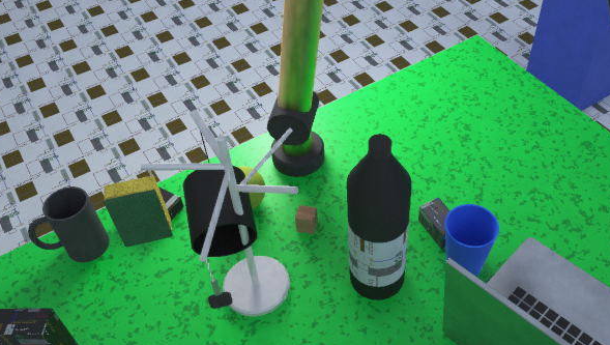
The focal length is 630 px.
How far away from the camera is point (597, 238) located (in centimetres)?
103.7

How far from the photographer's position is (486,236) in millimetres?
988

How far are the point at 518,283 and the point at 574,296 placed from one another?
0.281 ft

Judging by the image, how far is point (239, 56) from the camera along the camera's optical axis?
241.5 cm

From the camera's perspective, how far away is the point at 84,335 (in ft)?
3.28

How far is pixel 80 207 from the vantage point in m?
1.08

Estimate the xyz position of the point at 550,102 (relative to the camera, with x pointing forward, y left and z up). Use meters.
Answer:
(1.260, -0.502, 0.144)

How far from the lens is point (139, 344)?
0.98 meters

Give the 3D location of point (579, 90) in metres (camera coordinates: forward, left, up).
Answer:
(2.003, -0.896, 0.267)

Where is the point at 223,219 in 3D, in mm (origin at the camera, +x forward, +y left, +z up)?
(866, 109, -62)

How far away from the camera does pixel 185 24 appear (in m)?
2.57

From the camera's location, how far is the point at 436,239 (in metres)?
1.05

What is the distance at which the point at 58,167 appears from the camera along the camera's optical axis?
6.880 ft
